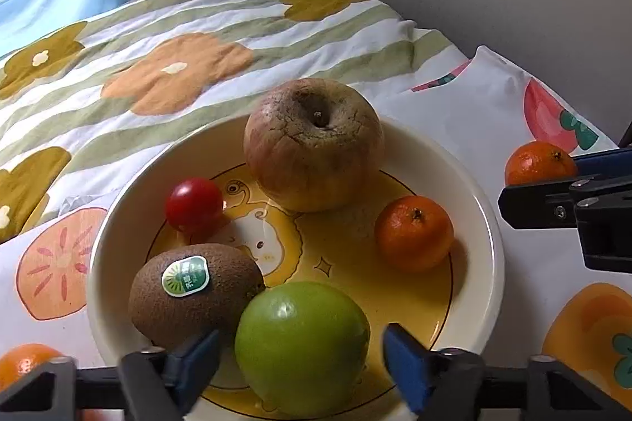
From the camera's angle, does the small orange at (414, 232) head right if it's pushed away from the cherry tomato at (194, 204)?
yes
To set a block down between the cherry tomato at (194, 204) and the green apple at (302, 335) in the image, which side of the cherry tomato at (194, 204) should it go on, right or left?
right
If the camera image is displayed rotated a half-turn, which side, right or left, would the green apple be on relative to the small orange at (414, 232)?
right
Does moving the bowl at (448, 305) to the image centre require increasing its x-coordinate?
no
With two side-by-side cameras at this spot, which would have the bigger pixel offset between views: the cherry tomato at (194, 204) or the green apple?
the green apple
